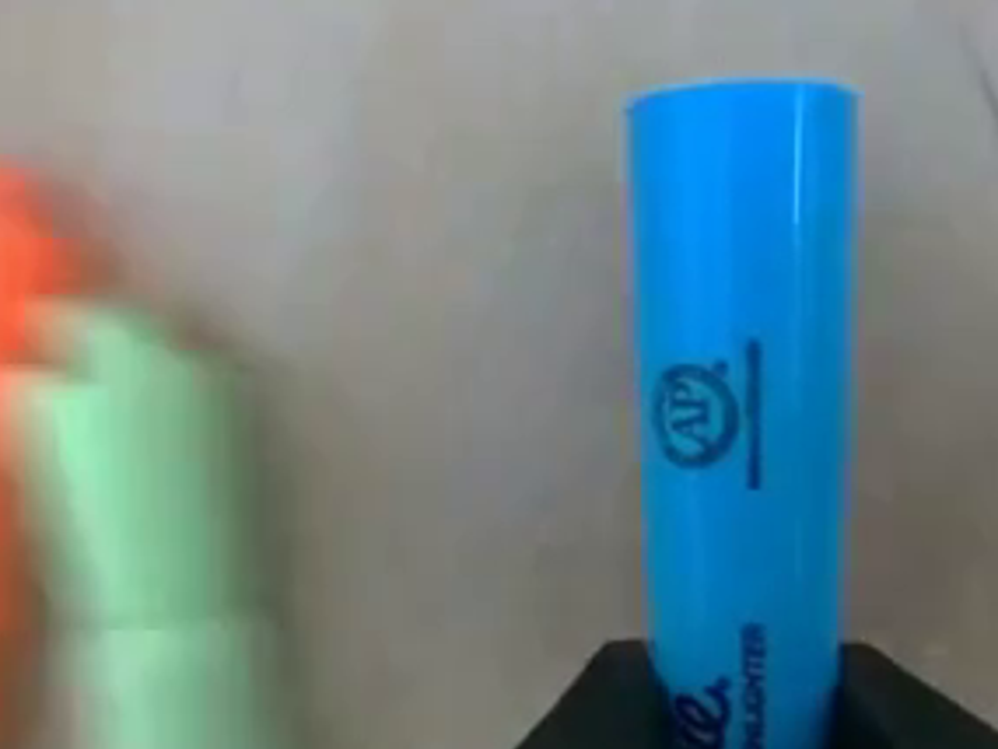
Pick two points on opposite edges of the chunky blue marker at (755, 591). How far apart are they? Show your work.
Physical size ≈ 1.6 cm
Opposite edges: (646, 591), (842, 591)
Size in pixels = 842 - 646 = 196 px
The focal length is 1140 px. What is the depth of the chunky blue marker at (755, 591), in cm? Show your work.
Distance from the camera = focal length · physical size / size in pixels = 1140 · 1.6 / 196 = 9.3 cm
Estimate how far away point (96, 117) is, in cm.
11.6
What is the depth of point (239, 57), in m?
0.115
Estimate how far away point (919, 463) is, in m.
0.119
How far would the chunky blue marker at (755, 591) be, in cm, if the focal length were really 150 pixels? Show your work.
Distance from the camera = focal length · physical size / size in pixels = 150 · 1.6 / 196 = 1.2 cm
